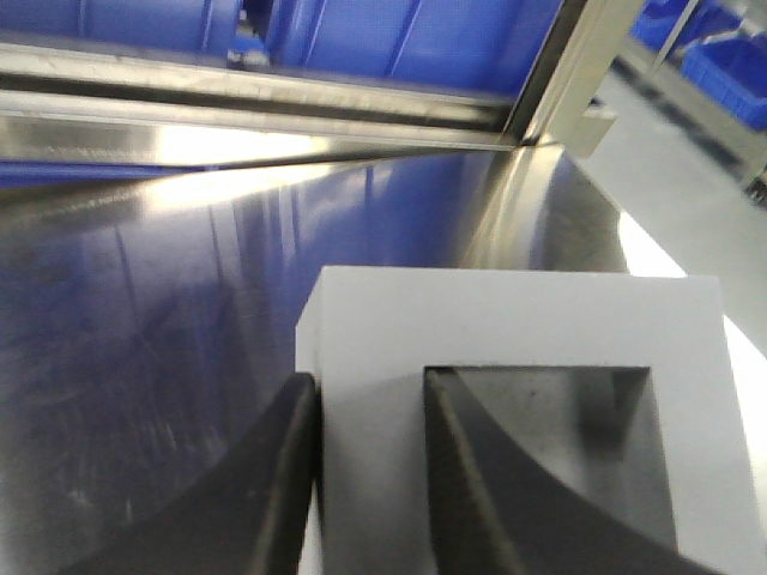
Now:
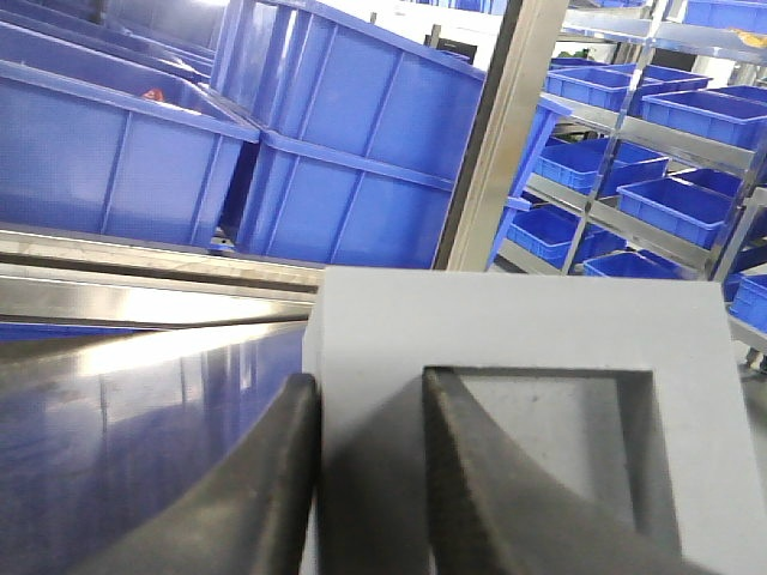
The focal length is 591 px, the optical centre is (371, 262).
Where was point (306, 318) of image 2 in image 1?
[356, 154]
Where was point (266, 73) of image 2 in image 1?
out of view
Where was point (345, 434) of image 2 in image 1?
moved
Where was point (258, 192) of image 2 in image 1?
out of view
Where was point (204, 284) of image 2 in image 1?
[222, 111]
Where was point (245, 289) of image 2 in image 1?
[277, 117]
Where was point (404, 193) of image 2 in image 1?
out of view
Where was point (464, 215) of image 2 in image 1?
[584, 12]
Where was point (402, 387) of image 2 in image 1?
moved
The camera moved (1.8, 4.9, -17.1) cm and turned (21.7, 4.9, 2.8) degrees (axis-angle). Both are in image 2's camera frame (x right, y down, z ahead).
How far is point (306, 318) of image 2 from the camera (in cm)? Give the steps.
Match in image 1: (356, 154)
Lens distortion: small
Corrected for the turn = (356, 154) rotated by (-21.7, -4.9, -2.8) degrees = (305, 383)
Shift in y = 383 - 318 = 65 px
Pixels from centre = 383 - 262 = 121 px
Depth = (focal length × move down - pixels from centre × move ahead) / shift = (591 × 4.9 - 121 × (-17.1)) / 65 = (2895.9 - (-2069.1)) / 65 = 4965 / 65 = 76.4 cm
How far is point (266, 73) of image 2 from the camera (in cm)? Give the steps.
Match in image 1: out of view, so can't triangulate
Depth ≈ 78.1 cm
